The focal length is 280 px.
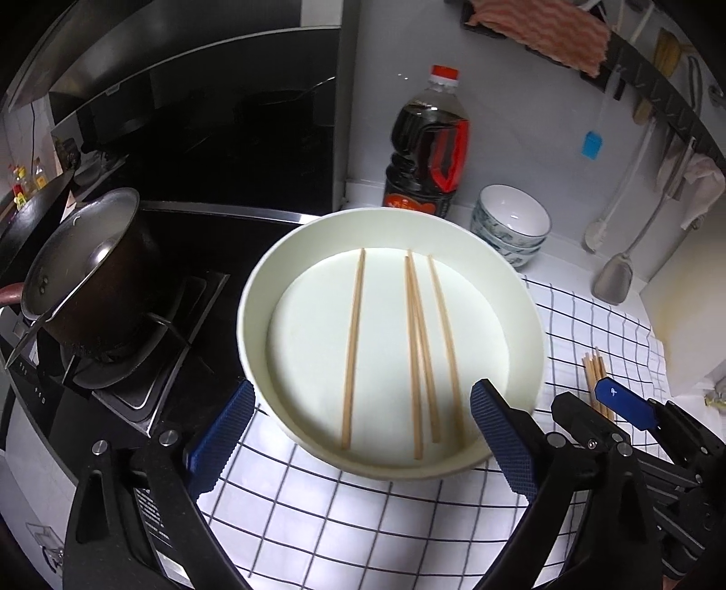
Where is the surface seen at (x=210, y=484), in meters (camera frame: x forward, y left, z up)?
(0.064, 0.048, -0.056)

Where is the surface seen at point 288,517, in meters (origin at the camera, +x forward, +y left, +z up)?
(0.184, 0.066, -0.186)

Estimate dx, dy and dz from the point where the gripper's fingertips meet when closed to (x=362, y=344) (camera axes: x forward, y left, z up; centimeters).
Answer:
(14.5, 0.1, -0.6)

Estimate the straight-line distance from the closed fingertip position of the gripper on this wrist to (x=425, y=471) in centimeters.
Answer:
11.2

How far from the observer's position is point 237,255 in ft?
1.214

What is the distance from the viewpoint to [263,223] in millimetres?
416

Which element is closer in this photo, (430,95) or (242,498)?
(242,498)

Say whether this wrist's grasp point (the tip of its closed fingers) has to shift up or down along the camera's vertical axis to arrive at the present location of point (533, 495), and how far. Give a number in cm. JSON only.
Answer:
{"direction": "down", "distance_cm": 1.9}

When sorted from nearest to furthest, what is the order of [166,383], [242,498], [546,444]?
[546,444] < [242,498] < [166,383]

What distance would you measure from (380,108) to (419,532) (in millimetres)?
515

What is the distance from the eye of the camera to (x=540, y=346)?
229 mm

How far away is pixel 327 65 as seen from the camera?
231 mm

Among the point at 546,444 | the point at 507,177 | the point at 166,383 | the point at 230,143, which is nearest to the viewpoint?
the point at 546,444

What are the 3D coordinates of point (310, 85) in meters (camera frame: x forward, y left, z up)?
(0.254, 0.063, 0.262)

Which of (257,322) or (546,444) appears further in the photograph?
(257,322)

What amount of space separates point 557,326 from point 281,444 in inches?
15.26

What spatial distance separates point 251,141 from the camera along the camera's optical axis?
32.6cm

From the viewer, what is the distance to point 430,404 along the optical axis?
242 millimetres

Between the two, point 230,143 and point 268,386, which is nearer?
point 268,386

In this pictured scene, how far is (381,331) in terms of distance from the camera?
0.939 ft

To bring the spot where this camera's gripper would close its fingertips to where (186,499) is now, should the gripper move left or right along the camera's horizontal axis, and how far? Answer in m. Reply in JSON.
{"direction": "left", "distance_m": 0.041}

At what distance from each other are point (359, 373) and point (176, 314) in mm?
205

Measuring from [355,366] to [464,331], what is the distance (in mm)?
128

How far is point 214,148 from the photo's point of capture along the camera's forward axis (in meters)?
0.337

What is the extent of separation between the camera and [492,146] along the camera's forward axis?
1.114 ft

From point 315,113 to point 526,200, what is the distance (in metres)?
0.328

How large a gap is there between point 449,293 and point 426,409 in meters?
0.145
